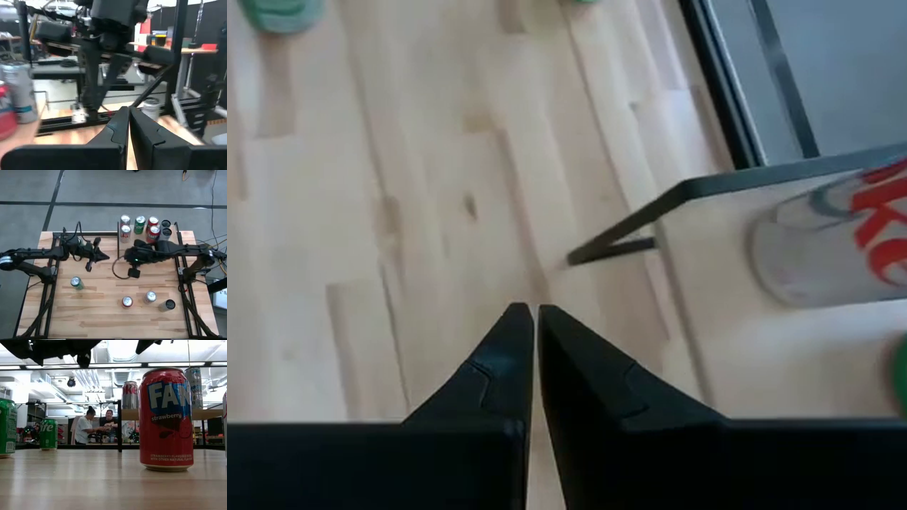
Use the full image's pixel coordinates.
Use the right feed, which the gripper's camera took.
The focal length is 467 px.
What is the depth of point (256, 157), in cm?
36.8
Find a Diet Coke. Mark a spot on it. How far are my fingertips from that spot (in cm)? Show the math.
Where the fingertips would meet: pixel (545, 327), depth ≈ 10.9 cm
Diet Coke: pixel (867, 226), depth ≈ 20.5 cm
Forward = object depth - fingertip depth = 20.5 - 10.9 = 9.6 cm
Right of the fingertips ≈ 15.3 cm
Down from the fingertips ≈ -2.8 cm
Total distance = √(forward² + right² + down²) = √(9.6² + 15.3² + (-2.8)²) = 18.3 cm
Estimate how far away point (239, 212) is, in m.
0.356
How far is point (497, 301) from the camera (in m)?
0.385
